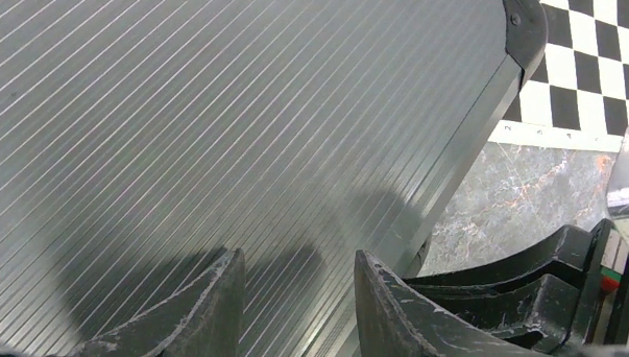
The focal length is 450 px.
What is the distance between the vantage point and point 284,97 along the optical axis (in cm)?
16.8

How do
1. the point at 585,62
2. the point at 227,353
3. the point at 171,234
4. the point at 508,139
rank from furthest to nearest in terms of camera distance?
1. the point at 585,62
2. the point at 508,139
3. the point at 171,234
4. the point at 227,353

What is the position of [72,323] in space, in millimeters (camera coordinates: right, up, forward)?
(-69, -41, 125)

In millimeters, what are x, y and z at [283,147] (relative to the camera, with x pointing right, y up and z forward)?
(-11, 11, 164)

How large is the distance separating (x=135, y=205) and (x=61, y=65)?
4.7 centimetres

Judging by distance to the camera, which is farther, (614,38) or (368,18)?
(614,38)

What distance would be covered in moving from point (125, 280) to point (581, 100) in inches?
16.28

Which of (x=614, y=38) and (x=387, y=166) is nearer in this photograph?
(x=387, y=166)

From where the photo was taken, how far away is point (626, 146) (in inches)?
5.17

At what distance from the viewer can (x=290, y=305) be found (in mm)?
155

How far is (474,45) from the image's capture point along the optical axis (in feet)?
0.704

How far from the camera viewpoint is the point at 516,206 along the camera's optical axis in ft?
1.156

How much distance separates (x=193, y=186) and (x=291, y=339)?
0.062 metres

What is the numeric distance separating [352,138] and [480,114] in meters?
0.070

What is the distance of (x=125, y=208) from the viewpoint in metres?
0.136

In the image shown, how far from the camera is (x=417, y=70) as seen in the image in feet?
0.648

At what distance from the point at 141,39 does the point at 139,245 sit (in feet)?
0.220

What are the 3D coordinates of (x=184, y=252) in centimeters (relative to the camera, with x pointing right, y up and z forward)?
(-4.2, -2.4, 14.2)

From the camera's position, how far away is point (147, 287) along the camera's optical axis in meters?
0.135

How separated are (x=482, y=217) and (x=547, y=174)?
0.084 meters

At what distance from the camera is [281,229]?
0.159 meters

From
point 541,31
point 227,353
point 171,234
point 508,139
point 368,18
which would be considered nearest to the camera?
point 227,353

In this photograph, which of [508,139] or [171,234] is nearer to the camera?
[171,234]
